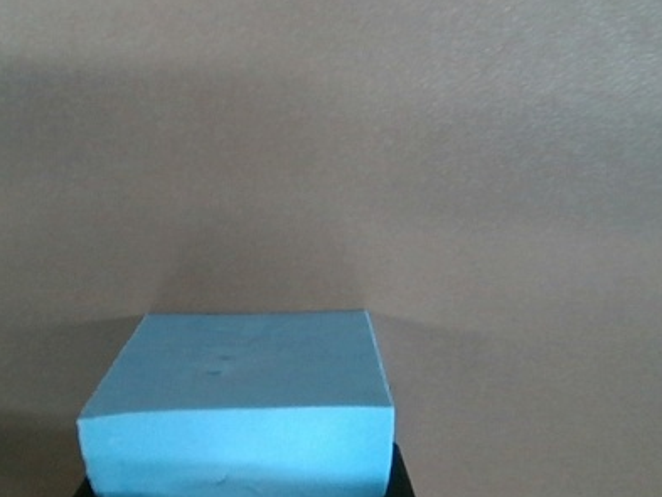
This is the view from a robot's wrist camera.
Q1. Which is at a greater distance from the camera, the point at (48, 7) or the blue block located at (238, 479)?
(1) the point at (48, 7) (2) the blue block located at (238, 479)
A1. 1

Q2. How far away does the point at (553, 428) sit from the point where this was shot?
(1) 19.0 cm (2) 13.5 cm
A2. 1

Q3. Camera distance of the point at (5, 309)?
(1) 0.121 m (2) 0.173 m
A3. 2

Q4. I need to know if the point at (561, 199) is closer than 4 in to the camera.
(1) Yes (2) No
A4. 2

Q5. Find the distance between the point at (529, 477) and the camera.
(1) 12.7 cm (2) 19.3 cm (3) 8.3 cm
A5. 2

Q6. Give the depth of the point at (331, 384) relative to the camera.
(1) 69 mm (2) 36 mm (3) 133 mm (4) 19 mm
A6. 3

